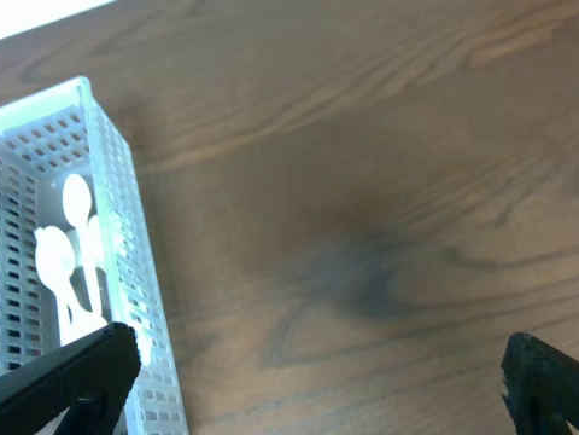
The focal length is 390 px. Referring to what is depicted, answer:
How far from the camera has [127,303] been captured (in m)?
0.283

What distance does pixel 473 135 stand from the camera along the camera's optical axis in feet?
1.209

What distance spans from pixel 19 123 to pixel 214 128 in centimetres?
18.1

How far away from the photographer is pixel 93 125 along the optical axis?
1.193 feet

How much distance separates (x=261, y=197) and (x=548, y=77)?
12.55 inches

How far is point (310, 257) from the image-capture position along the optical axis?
1.137 feet

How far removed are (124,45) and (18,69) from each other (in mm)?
151

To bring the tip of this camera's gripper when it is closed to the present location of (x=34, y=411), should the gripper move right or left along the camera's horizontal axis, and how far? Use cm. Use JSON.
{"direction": "left", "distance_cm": 4.8}

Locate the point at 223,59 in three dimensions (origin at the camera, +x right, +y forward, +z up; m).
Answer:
(-0.080, 0.485, 0.193)

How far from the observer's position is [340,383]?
29.6cm

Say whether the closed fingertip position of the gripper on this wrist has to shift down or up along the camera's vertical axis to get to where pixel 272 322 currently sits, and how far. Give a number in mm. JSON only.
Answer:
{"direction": "down", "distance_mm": 52}

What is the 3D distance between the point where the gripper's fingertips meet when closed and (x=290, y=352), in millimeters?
231

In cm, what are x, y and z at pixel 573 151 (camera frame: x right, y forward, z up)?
(26.2, 34.0, 6.1)

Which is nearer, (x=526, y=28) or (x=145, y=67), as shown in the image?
(x=526, y=28)

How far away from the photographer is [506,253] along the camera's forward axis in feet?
1.027

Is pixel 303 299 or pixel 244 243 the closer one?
pixel 303 299

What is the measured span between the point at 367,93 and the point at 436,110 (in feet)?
0.247

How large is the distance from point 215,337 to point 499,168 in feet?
0.966

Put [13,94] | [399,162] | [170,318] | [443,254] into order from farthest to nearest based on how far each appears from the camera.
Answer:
[13,94]
[399,162]
[170,318]
[443,254]

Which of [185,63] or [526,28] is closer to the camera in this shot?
[526,28]

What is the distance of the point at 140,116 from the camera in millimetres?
467

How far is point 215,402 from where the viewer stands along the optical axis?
1.012 feet

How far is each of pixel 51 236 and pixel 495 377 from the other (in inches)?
16.17

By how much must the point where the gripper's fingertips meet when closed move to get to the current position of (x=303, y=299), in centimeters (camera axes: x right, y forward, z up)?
(0.6, 23.6, -3.4)

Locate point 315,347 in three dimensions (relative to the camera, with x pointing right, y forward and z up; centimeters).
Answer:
(2.1, 31.2, -10.3)

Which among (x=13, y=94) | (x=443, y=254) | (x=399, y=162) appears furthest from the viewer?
(x=13, y=94)

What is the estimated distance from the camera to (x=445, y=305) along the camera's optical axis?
1.001ft
